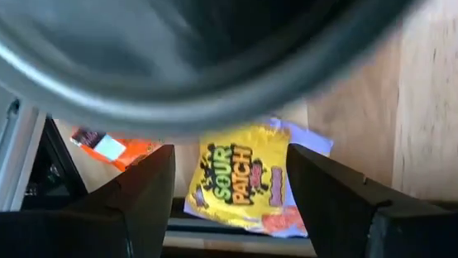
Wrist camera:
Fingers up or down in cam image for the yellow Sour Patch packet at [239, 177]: down
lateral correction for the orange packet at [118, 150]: left
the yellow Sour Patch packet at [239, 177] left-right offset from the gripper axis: 0.7 cm right
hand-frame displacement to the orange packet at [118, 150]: 7.1 cm left, 3.2 cm down and 6.0 cm forward
